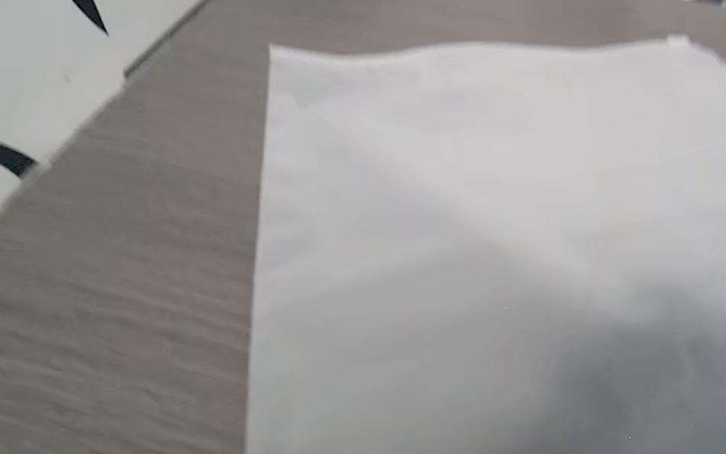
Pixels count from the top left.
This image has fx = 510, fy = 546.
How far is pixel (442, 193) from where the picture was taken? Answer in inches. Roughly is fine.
8 inches
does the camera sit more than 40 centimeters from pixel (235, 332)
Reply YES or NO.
NO
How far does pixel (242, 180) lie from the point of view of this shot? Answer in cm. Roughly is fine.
23 centimeters
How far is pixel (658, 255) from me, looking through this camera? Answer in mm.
184 millimeters
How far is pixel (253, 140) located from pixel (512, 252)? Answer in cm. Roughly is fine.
13 centimeters
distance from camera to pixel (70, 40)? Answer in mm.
341 millimeters
